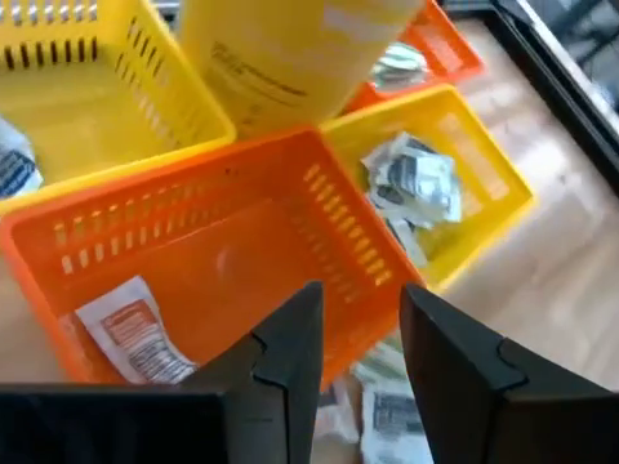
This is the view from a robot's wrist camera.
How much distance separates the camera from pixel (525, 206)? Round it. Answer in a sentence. The scene depth at pixel (525, 206) is 30 cm.
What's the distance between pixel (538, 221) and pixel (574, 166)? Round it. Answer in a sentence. A string stretched from pixel (538, 221) to pixel (574, 166) would measure 14 cm.
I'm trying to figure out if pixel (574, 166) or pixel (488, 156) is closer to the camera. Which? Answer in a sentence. Looking at pixel (574, 166) and pixel (488, 156), the camera sits closer to pixel (488, 156).
